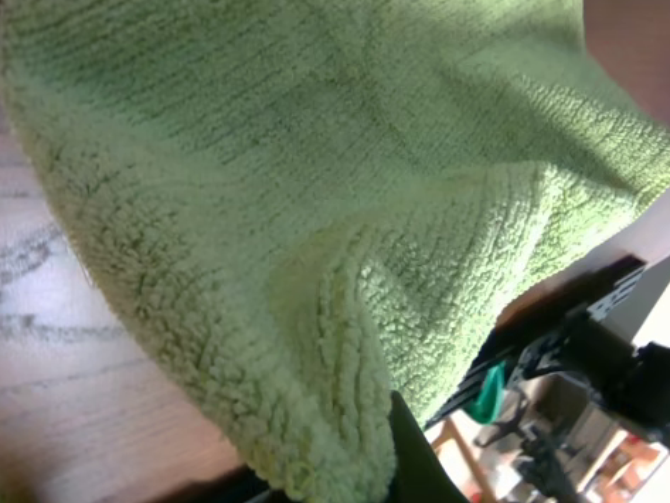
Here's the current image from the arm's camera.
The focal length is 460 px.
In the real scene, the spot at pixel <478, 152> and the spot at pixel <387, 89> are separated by 46 millimeters, point to point.
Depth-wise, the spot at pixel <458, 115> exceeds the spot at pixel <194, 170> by 40 millimeters.
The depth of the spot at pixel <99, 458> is 217 millimeters.
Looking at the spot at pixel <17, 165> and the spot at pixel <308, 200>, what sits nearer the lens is the spot at pixel <17, 165>.
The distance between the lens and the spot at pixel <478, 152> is 188 millimeters.
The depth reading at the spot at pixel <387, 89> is 177 millimeters.
